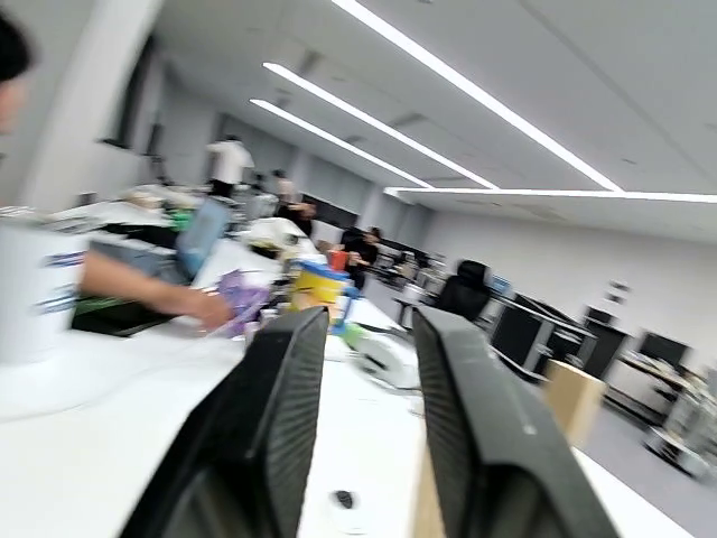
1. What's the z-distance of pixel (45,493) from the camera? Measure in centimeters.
About 26 centimeters.
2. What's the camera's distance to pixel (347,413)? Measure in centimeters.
Estimated at 55 centimeters.
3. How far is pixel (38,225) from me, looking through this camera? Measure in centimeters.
Depth: 37 centimeters.
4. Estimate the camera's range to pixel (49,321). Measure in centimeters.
It's about 40 centimeters away.
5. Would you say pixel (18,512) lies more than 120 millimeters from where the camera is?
yep
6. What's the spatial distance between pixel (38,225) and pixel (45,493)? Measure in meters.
~0.27 meters
